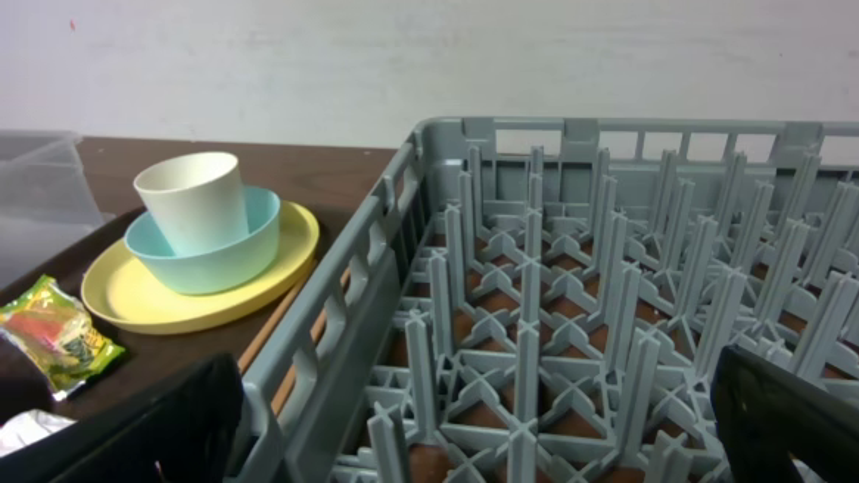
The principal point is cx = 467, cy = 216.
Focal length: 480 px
### The snack wrapper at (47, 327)'s position minus the fingertip position, in camera axes x right, y down, z forward, units of inches: what is it?
-12.3, 1.9, 10.2

